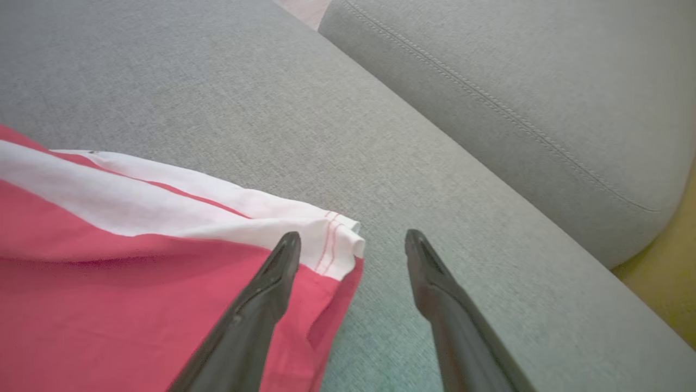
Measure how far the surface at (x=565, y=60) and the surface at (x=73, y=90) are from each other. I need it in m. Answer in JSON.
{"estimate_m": 0.526}
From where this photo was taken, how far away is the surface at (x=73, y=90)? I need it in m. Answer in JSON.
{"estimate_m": 0.198}
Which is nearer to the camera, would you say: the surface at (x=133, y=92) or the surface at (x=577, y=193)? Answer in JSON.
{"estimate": "surface at (x=133, y=92)"}
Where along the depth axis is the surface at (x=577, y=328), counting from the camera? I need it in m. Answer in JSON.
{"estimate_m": 0.169}
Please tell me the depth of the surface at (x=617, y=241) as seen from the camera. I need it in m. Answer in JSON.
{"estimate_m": 0.302}
